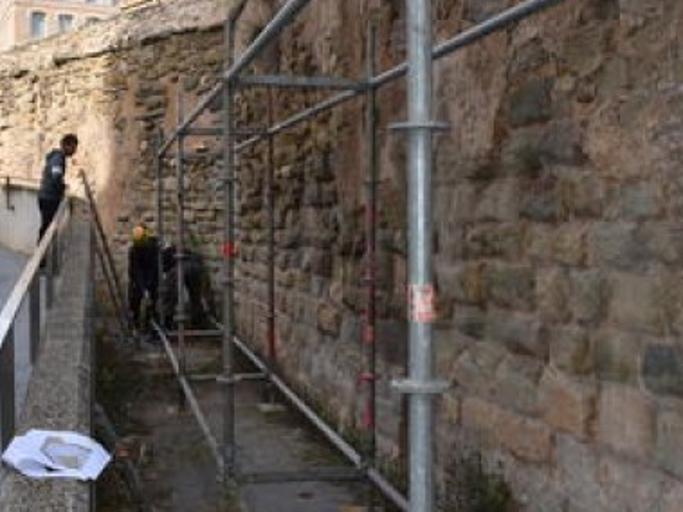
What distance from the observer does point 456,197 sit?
4.86 metres

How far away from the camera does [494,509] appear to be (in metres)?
4.39

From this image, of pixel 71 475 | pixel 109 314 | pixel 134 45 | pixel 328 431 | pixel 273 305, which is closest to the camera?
pixel 71 475

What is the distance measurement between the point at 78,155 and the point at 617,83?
45.6 feet

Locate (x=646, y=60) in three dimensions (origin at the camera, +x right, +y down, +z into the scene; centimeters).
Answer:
(90, -58, 330)

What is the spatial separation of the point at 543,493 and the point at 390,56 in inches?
112

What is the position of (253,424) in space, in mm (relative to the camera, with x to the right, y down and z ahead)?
(-619, 1181, 7899)

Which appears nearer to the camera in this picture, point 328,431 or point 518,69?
point 518,69

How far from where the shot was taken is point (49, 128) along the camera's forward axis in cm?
1799

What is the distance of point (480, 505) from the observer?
176 inches

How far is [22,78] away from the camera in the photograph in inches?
758

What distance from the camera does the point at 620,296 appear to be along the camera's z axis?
345cm

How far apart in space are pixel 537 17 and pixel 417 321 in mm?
2008

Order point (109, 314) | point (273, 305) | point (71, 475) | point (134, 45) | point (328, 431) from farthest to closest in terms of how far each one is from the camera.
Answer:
point (134, 45)
point (109, 314)
point (273, 305)
point (328, 431)
point (71, 475)

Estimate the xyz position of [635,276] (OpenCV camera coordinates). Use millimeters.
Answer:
(880, 62, 3368)

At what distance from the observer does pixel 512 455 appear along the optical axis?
431 cm

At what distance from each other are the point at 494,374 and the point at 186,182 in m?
9.74

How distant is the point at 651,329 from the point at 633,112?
65cm

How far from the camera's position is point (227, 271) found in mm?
6026

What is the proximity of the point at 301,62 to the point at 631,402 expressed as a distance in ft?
17.8

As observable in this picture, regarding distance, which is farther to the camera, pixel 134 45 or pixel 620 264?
pixel 134 45

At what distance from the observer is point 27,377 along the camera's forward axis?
4.24 m

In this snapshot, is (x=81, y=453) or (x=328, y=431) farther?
(x=328, y=431)
